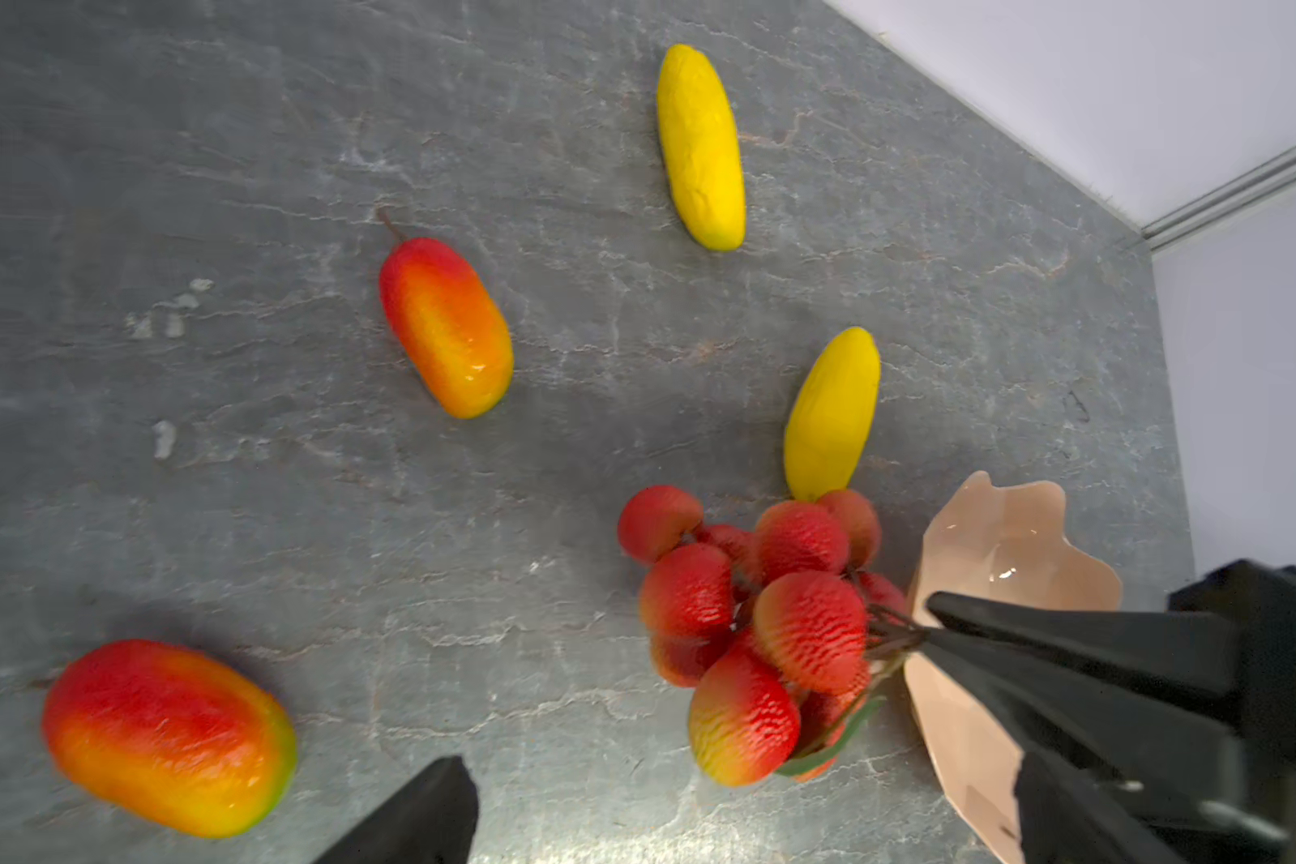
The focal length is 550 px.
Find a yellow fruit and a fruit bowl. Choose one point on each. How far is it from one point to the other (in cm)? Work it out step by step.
Yellow fruit: at (699, 133), depth ≈ 35.4 cm
Fruit bowl: at (1001, 552), depth ≈ 45.9 cm
Difference across the image ≈ 36.3 cm
Depth difference = 45.9 - 35.4 = 10.5 cm
Straight-line distance = √(difference across the image² + depth difference²) = √(36.3² + 10.5²) = 37.8 cm
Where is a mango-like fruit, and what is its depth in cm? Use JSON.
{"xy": [164, 731], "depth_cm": 19.1}
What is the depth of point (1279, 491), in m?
0.641
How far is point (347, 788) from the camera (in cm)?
24.4
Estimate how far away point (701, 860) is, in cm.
31.5
